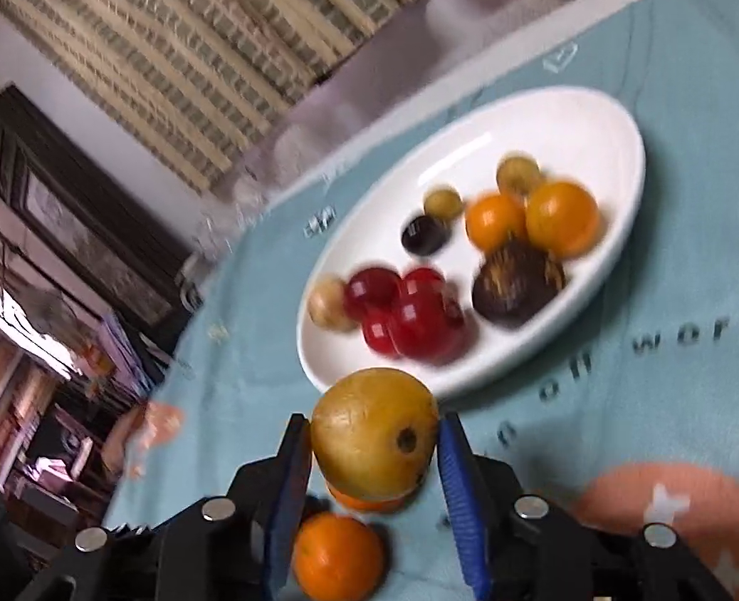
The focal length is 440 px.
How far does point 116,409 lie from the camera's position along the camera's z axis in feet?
10.427

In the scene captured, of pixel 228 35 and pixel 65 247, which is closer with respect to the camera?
pixel 228 35

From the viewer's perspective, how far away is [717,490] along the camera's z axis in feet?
0.302

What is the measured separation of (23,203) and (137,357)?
93.2 centimetres

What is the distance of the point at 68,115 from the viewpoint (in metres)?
1.293

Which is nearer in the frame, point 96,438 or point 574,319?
point 574,319

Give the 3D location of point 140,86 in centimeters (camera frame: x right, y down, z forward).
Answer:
(-67.9, -63.9, 106.0)

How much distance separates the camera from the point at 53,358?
312.6cm

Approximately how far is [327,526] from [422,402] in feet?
0.321

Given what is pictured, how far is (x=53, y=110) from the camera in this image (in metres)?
1.284

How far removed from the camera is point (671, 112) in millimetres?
195

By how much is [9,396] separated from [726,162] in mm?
4974

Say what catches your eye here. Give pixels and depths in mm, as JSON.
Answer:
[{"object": "white oval ceramic plate", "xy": [617, 135], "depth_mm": 195}, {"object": "round yellow-brown fruit", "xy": [373, 431], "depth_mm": 109}]

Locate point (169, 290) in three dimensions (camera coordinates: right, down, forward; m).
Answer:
(-0.785, -0.044, 1.590)

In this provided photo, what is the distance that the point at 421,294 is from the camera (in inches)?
8.33

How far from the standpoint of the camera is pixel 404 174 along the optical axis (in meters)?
0.362

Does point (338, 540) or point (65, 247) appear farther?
point (65, 247)

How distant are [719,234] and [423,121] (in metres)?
0.417
